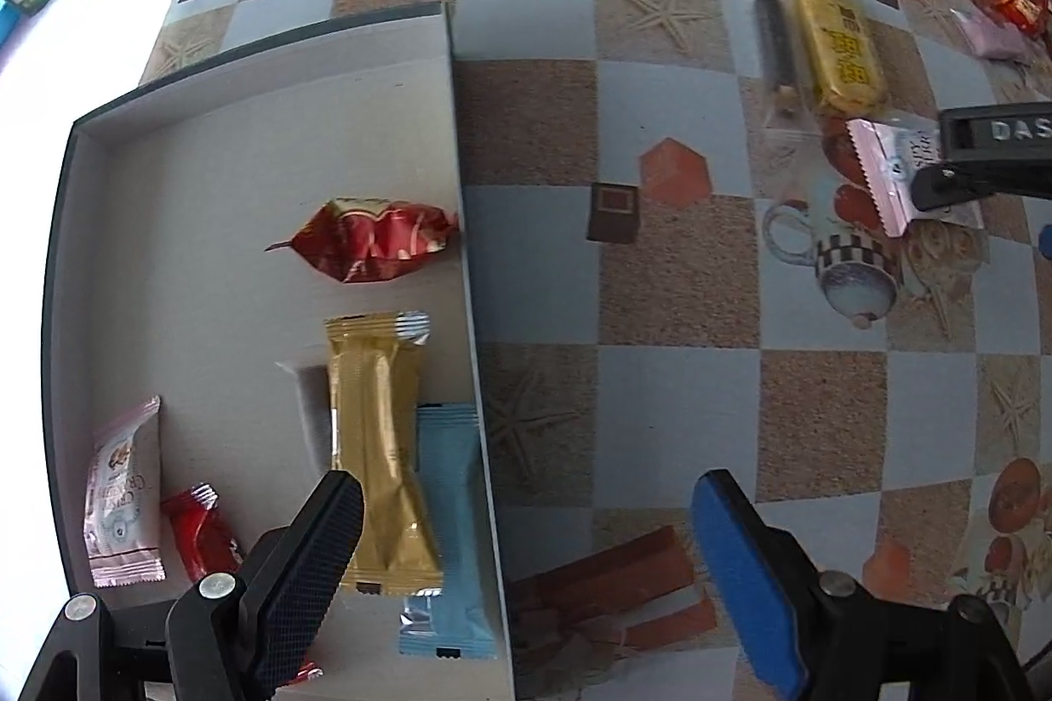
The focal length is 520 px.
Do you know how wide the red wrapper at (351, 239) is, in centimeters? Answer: 3.0
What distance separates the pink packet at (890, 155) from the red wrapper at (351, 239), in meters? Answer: 0.244
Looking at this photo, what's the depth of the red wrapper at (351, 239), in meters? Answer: 0.178
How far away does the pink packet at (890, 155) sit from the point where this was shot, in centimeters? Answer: 19.6
